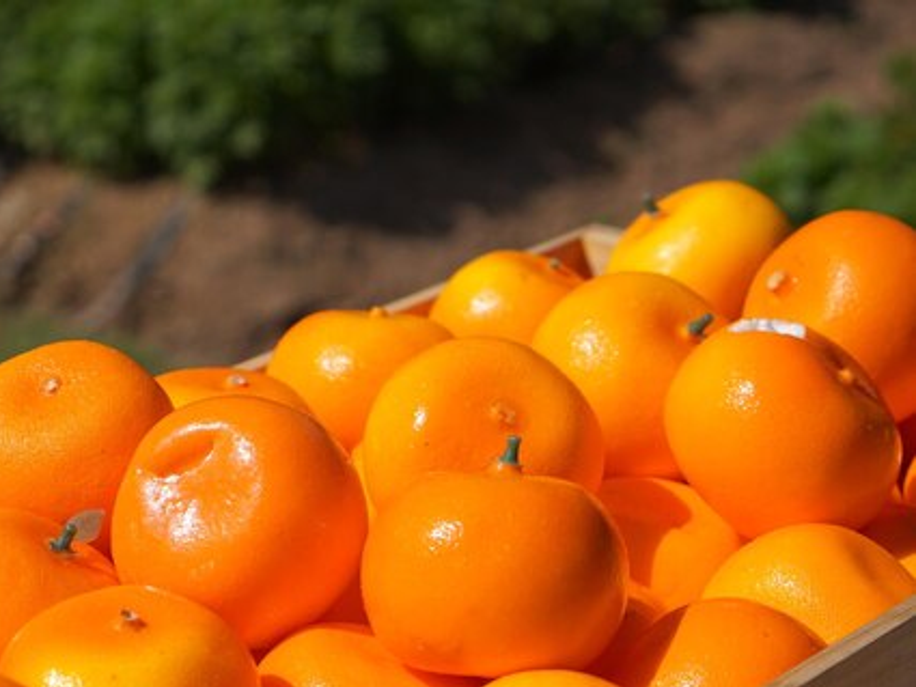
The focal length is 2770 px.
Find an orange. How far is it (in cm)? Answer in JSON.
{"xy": [494, 573], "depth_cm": 74.8}
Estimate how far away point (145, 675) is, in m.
0.73
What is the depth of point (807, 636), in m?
0.78
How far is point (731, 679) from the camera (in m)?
0.76
